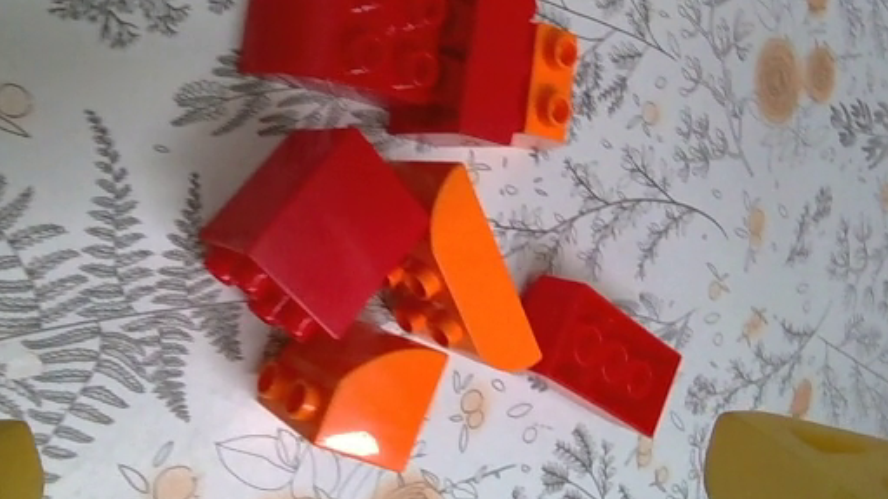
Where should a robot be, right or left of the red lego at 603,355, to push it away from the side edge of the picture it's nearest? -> Right
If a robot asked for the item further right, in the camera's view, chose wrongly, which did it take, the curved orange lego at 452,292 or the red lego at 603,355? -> The curved orange lego
